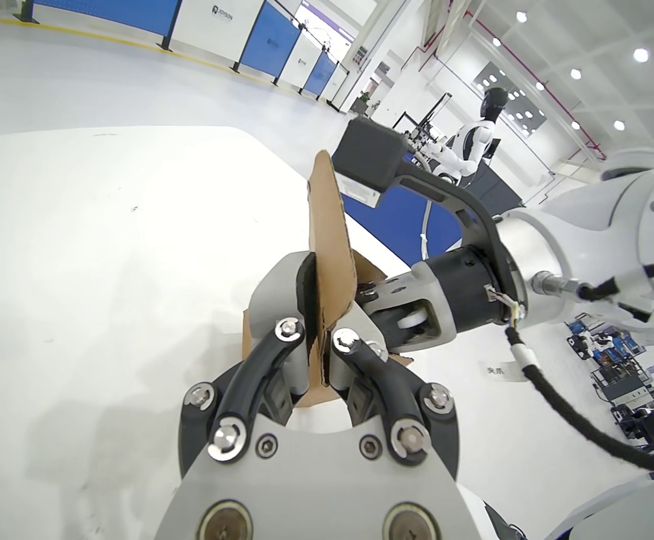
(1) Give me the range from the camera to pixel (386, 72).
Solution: 660 cm.
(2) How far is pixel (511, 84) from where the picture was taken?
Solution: 590 cm.
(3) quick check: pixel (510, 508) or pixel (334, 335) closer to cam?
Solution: Pixel (334, 335).
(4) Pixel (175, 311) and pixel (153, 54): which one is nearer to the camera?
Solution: Pixel (175, 311).
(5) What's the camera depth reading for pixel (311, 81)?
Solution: 541 cm.
